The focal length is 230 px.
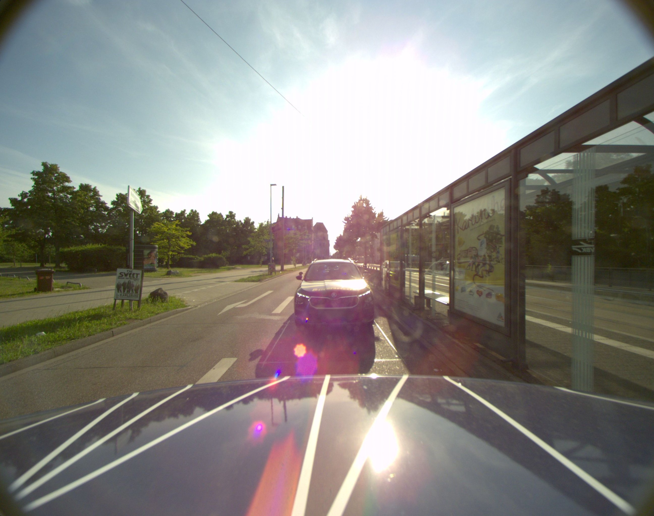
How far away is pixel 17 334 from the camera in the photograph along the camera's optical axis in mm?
4599

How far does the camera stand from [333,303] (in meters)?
4.48

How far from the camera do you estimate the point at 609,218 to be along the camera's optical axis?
19.5m

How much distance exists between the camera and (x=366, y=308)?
4761 mm

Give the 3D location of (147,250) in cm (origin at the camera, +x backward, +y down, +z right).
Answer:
(-2127, -98, -1674)

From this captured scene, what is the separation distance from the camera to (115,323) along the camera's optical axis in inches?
227

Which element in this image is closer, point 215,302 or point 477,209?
point 477,209

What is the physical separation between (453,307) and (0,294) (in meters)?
16.4

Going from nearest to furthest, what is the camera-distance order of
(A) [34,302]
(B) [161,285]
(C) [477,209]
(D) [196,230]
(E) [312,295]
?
1. (C) [477,209]
2. (E) [312,295]
3. (A) [34,302]
4. (B) [161,285]
5. (D) [196,230]

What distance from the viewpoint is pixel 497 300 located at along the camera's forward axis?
9.29 ft

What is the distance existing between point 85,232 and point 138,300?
41.0 m

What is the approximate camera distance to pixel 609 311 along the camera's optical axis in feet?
25.3

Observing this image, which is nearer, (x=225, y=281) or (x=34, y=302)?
(x=34, y=302)

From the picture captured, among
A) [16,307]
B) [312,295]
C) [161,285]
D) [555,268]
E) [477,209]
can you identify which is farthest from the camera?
[555,268]

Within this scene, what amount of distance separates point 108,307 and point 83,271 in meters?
25.4

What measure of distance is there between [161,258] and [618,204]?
50193mm

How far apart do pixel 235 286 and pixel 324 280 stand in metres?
8.67

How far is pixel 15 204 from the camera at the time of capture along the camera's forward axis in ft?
93.7

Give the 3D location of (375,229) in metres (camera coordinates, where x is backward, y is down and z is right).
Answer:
(-16.47, -2.24, 3.37)

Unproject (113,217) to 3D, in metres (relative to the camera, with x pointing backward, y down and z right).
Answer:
(-40.02, -7.55, -37.36)

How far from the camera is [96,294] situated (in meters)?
9.68

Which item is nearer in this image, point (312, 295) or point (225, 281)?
point (312, 295)

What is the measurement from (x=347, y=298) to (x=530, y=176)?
3.22m
